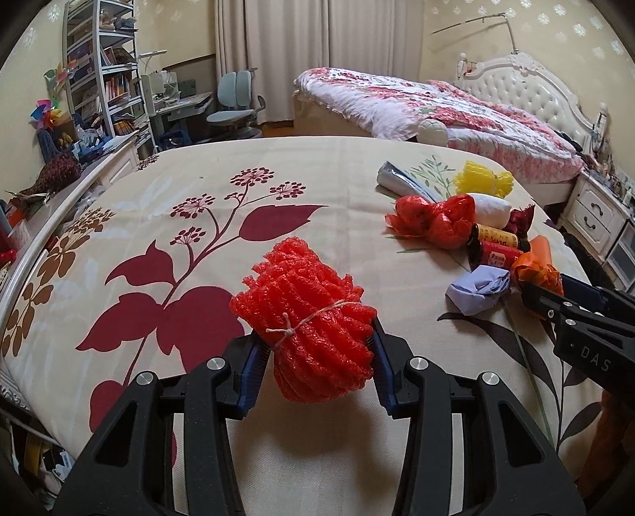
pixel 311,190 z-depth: 263 millimeters
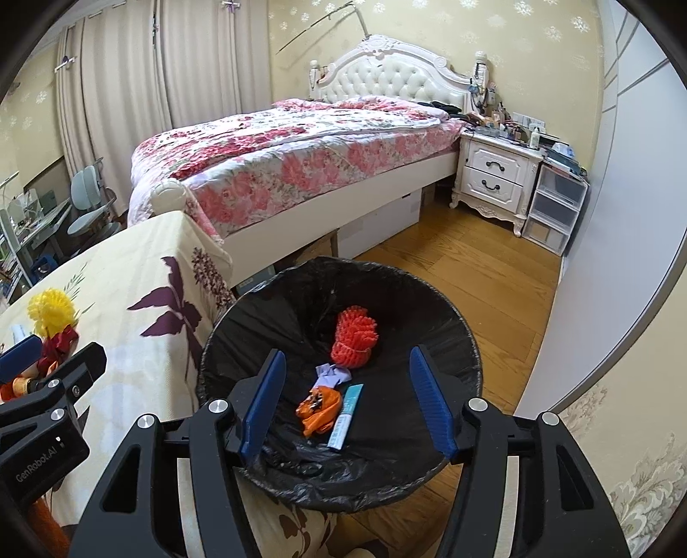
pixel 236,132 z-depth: 900 millimeters
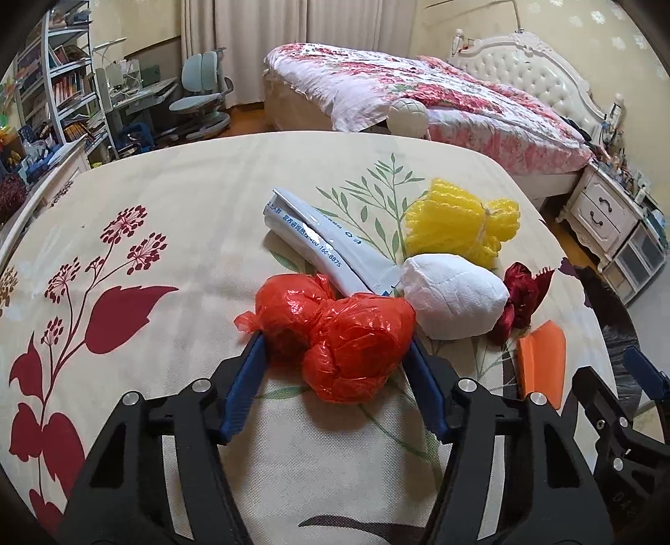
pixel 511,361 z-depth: 121 millimeters
